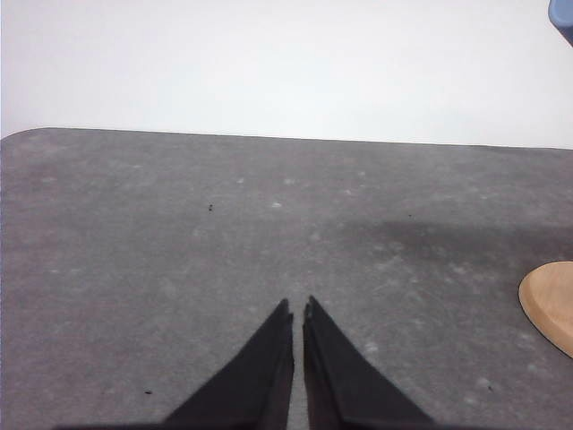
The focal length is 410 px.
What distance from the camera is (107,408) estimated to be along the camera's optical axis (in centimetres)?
24.1

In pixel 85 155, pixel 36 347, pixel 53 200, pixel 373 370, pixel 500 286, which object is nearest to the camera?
pixel 373 370

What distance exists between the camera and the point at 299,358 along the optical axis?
0.284m

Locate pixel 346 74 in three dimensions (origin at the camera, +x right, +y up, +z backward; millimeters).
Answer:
(81, 236, -690)

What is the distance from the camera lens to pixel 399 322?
0.323 meters

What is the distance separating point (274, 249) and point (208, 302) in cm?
9.6

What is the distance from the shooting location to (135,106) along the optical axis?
701 mm

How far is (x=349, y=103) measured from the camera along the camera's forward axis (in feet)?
2.337

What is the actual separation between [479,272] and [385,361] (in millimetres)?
162

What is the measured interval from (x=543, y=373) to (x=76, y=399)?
308 millimetres

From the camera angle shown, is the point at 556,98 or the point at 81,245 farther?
the point at 556,98

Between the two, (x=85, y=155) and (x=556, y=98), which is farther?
(x=556, y=98)

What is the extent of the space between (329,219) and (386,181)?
155 millimetres

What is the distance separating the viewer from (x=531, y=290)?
1.150ft

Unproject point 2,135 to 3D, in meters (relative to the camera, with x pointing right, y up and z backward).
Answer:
(-0.518, 0.138, -0.714)

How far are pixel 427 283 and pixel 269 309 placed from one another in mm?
148

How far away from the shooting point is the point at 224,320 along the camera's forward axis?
313 mm

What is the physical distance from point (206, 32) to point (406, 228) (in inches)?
17.74

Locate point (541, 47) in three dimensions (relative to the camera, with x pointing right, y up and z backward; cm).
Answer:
(40.4, 27.9, -67.9)

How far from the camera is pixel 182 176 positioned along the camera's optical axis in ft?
1.825

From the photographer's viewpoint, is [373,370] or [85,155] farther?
[85,155]

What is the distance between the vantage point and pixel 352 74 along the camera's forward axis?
27.17 inches

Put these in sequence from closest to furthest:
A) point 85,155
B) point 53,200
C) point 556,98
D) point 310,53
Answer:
point 53,200, point 85,155, point 310,53, point 556,98
